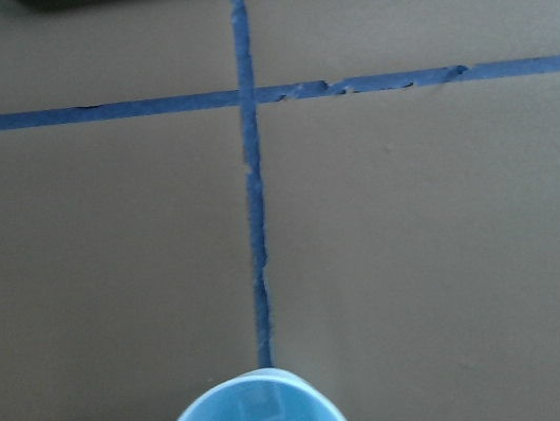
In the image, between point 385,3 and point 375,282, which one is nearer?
point 375,282

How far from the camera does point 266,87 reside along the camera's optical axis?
0.961 feet

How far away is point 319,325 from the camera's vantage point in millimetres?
272

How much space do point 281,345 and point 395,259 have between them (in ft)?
0.261

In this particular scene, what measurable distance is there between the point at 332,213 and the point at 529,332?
0.125 m

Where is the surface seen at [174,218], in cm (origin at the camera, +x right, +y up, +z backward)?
(-6.1, -0.5, -28.2)

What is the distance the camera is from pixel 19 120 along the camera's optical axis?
29.3cm

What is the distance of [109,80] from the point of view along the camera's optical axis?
29.6cm

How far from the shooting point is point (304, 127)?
0.289 meters

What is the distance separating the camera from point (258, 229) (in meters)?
0.280

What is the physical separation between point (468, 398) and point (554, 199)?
4.76 inches

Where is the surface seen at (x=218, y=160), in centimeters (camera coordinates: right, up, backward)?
(-3.6, 3.0, -28.7)

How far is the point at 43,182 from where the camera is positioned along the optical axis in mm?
287

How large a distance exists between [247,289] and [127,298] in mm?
68

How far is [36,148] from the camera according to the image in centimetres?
29.0

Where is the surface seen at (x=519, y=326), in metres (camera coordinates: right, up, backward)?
(0.131, -0.063, -0.270)

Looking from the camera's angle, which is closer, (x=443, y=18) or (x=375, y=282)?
(x=375, y=282)

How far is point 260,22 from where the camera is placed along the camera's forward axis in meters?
0.300

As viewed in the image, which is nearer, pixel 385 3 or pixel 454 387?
pixel 454 387

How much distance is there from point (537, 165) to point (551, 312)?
0.271ft

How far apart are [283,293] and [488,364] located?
117 millimetres
